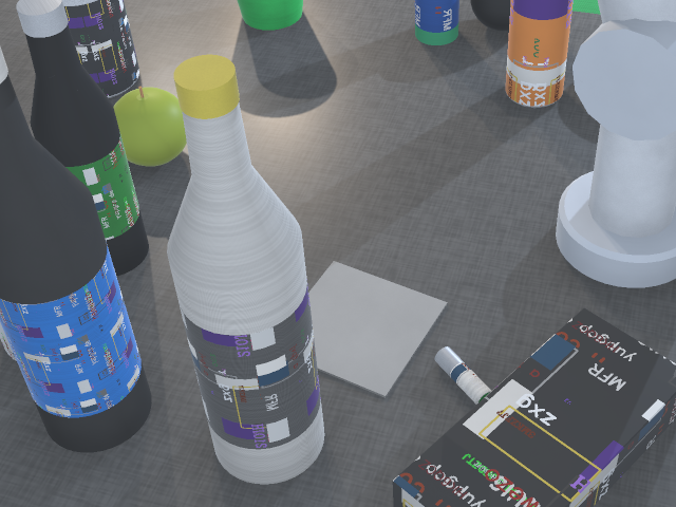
Depth to the bottle seen at [243, 290], please.
(a) 0.28 metres
(b) 0.57 metres
(c) 0.14 metres
b
Depth to the point at [555, 265], please.
(a) 0.17 metres
(b) 0.29 metres
(c) 0.49 metres
(d) 0.83 metres
d
Depth to the battery seen at [462, 374], please.
(a) 0.74 metres
(b) 1.23 metres
(c) 0.44 metres
(d) 2.04 metres
a
Depth to the point at [351, 296], please.
(a) 1.64 metres
(b) 0.81 metres
b
Depth to the point at [265, 439], please.
(a) 1.39 metres
(b) 0.67 metres
(c) 0.96 metres
b
